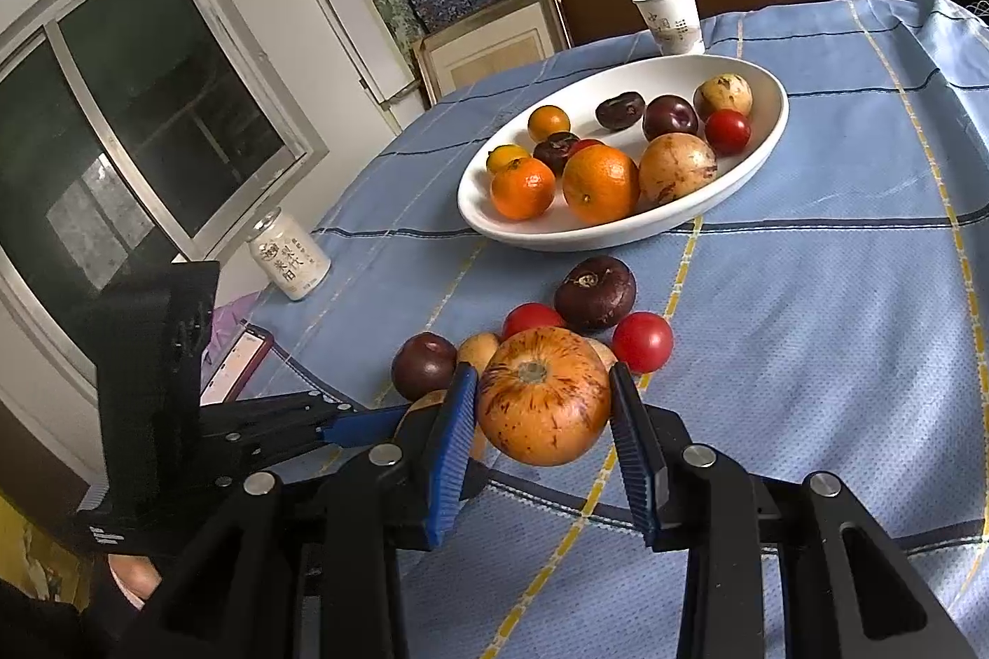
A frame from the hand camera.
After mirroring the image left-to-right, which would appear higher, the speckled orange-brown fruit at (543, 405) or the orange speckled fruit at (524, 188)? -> the orange speckled fruit
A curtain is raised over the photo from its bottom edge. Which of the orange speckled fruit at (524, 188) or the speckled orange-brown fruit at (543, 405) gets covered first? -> the speckled orange-brown fruit
